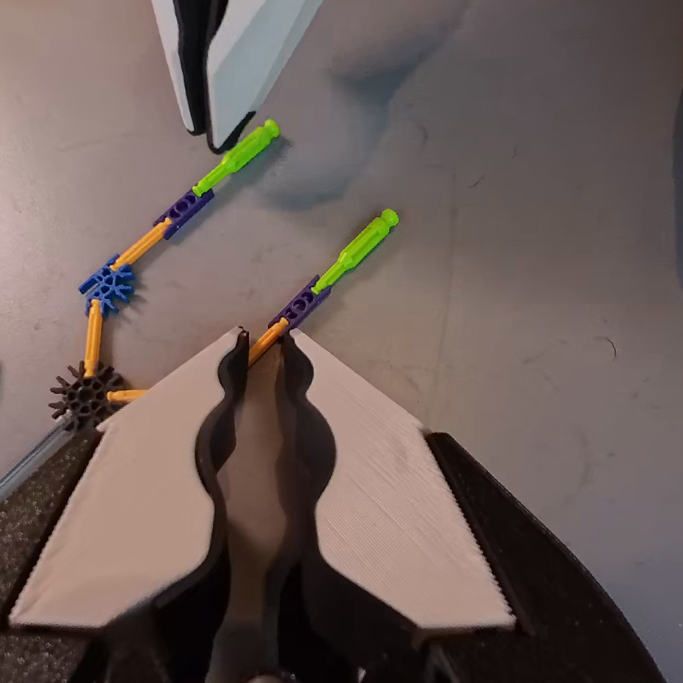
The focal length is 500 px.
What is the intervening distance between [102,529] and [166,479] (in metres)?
0.013

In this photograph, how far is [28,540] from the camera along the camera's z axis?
0.215 ft

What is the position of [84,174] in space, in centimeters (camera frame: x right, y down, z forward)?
(-9.2, -5.8, 17.0)

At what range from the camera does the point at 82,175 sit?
17.0 cm

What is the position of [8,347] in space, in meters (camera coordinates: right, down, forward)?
(-0.107, 0.002, 0.146)

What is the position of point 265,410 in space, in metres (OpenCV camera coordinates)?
(-0.024, 0.021, 0.147)

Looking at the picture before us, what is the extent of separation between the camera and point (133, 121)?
0.179 m

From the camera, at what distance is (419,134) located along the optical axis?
18.6 centimetres

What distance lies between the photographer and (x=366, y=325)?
0.523 ft

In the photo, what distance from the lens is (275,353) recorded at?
0.154m

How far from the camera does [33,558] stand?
63 millimetres

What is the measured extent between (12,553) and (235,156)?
14.2cm

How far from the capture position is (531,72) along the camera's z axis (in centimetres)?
19.8

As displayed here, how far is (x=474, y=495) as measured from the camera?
0.085 meters
